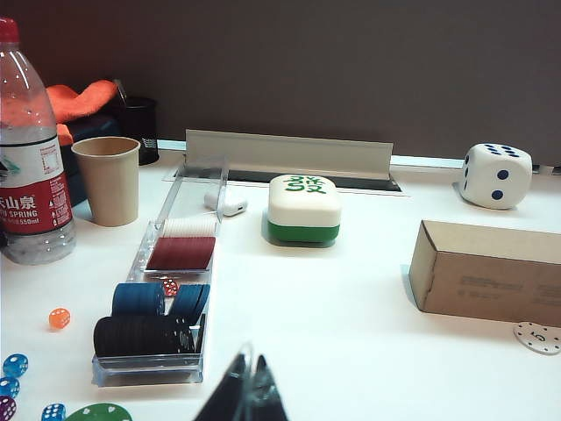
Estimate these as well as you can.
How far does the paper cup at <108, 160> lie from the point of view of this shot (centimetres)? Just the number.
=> 44
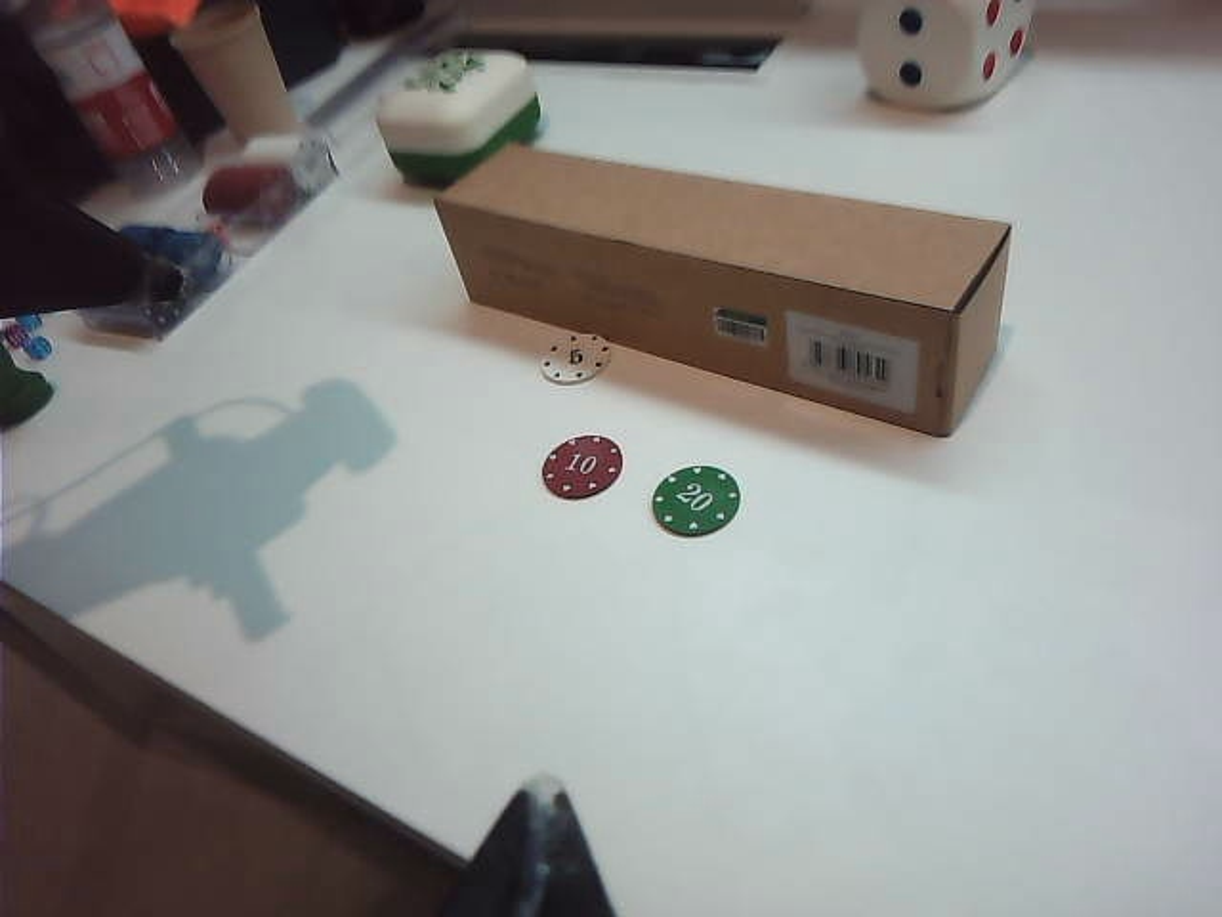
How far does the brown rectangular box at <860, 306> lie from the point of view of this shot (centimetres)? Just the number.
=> 35
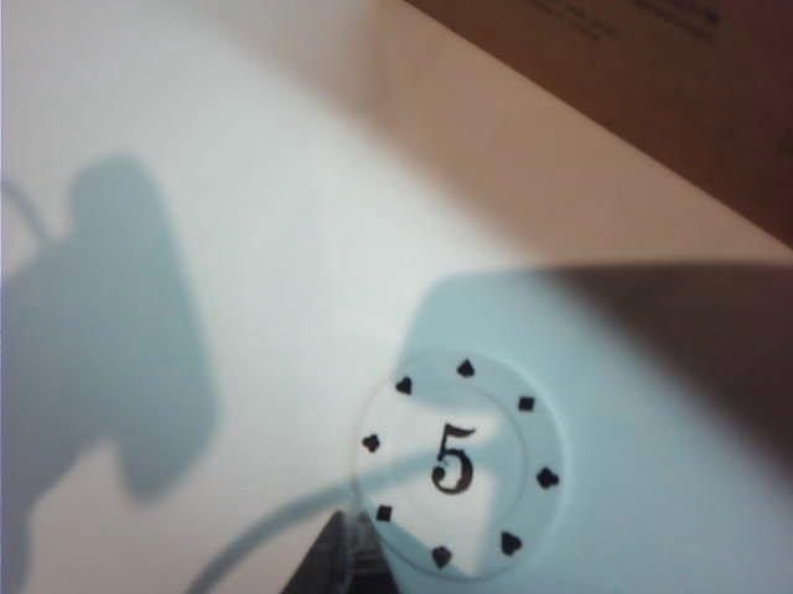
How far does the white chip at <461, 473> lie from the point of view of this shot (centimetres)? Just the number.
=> 10
